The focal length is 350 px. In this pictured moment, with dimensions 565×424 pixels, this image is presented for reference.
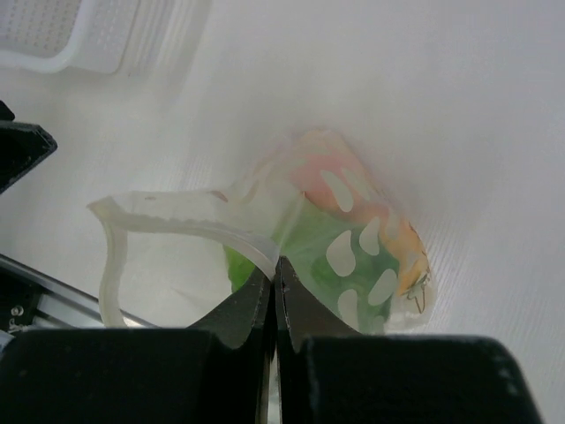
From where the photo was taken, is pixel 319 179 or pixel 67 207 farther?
pixel 67 207

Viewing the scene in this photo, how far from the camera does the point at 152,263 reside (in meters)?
0.412

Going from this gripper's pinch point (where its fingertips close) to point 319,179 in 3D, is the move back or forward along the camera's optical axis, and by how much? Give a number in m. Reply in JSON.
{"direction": "forward", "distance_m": 0.216}

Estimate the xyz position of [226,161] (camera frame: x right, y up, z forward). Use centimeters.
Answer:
(-6.4, 6.1, 39.6)

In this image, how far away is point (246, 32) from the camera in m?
0.395

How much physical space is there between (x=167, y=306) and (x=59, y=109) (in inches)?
11.41

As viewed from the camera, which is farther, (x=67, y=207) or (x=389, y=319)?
(x=67, y=207)

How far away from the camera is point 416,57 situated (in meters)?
0.358

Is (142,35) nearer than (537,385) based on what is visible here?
No

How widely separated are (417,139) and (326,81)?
11.5 cm

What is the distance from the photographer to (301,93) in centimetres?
38.1

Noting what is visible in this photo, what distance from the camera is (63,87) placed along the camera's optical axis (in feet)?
1.445

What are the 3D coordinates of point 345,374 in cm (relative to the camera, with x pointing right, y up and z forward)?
(0.6, -1.5, 3.1)

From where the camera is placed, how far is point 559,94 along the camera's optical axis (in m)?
0.332

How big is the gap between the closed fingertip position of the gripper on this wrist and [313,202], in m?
0.214

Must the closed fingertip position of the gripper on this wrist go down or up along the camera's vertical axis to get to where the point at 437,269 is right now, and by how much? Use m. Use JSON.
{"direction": "down", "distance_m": 0.036}

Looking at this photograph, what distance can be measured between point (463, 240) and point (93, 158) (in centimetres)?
43.8

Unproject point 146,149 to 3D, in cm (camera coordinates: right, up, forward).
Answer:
(-16.5, 7.9, 41.6)

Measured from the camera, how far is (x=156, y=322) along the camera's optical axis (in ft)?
1.348

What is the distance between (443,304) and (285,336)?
327mm

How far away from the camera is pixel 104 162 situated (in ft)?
1.399

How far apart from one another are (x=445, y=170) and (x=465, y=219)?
0.176ft

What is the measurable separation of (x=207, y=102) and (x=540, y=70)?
0.347 meters

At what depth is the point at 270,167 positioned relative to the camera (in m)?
0.382

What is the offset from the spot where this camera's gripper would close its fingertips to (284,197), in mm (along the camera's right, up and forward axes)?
(6, 39, 221)
